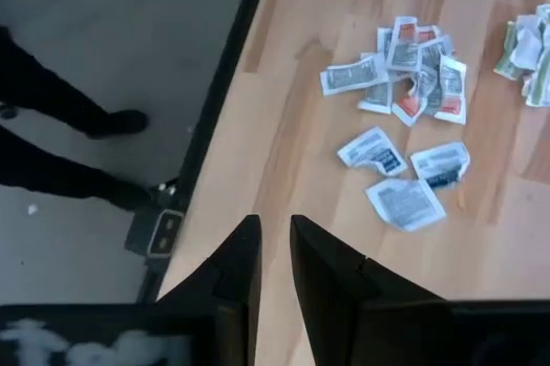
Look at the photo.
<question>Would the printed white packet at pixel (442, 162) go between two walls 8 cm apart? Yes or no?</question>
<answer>yes</answer>
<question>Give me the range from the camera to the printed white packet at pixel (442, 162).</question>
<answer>It's 30.9 cm away.</answer>
